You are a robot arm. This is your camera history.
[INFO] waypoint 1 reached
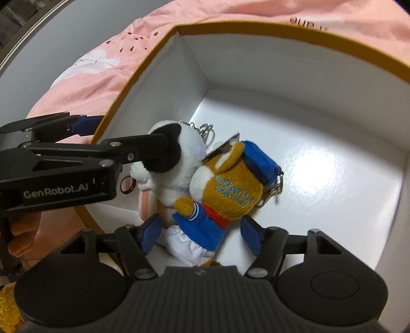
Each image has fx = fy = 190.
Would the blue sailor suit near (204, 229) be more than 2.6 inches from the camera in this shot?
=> Yes
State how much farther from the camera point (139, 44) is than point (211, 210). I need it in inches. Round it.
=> Approx. 8 inches
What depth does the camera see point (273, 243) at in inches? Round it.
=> Approx. 3 inches
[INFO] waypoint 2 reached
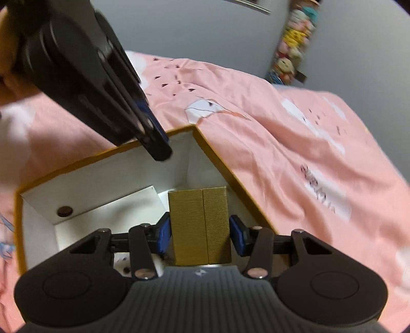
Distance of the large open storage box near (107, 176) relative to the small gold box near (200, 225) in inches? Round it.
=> Approx. 5 inches
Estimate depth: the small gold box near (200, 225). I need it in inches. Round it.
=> Approx. 5 inches
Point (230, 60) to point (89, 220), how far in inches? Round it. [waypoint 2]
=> Approx. 62 inches
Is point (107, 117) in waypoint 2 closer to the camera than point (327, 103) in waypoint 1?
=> Yes
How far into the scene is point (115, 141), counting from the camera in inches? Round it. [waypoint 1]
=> Approx. 4 inches
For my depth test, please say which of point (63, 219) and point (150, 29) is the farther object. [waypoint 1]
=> Point (150, 29)
